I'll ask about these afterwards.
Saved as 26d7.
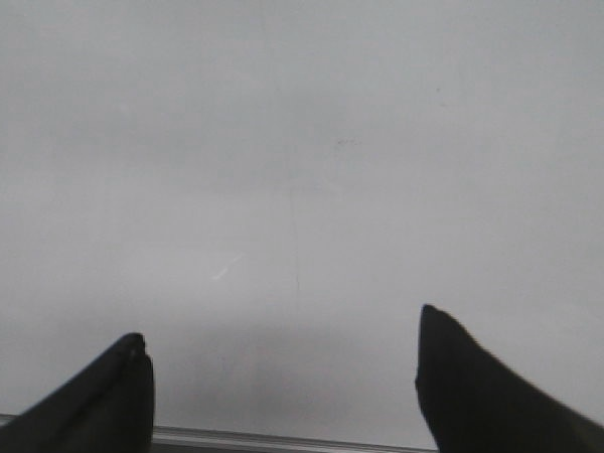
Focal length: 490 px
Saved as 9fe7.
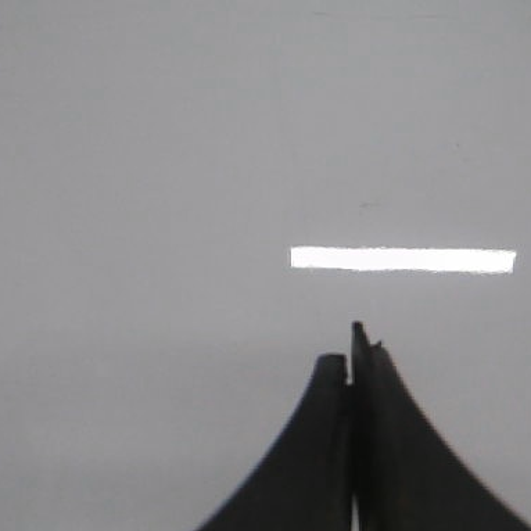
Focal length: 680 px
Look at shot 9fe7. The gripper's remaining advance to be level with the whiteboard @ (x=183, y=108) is 24.1 cm.
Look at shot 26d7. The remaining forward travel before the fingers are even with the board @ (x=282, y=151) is 17.0 cm.
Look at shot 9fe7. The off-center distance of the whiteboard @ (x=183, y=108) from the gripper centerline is 8.2 cm to the left.
